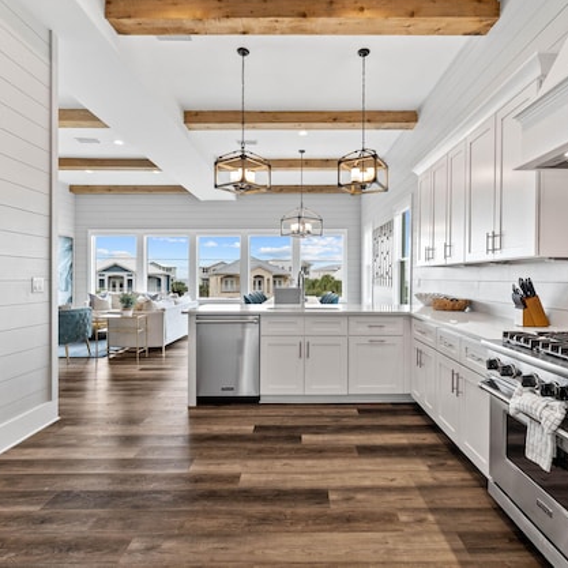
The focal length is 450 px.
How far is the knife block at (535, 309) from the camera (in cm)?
257.0
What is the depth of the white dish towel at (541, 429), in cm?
171.1
